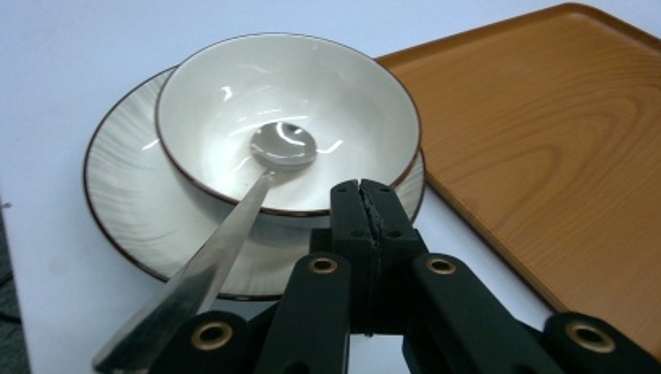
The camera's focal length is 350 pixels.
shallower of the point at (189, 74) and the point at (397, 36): point at (189, 74)
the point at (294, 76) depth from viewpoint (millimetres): 191
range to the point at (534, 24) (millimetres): 397
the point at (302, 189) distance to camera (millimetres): 183
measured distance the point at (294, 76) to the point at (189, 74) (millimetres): 56
